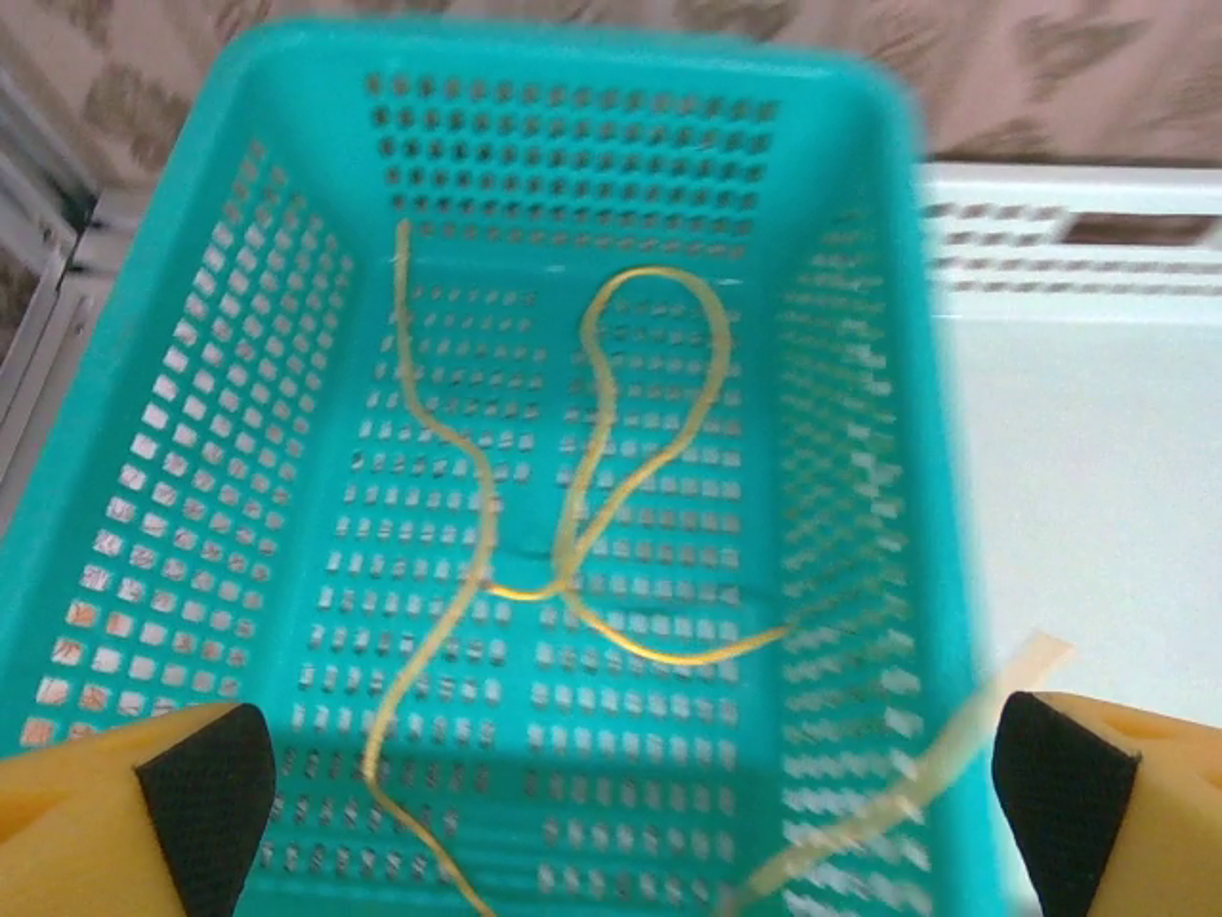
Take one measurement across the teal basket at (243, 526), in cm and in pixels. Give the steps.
Physical size ≈ 25.9 cm
Edge pixels: (37, 469), (948, 469)
Size in pixels = 948 - 37 = 911 px
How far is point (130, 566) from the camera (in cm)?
22.5
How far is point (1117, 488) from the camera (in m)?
0.325
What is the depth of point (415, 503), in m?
0.316
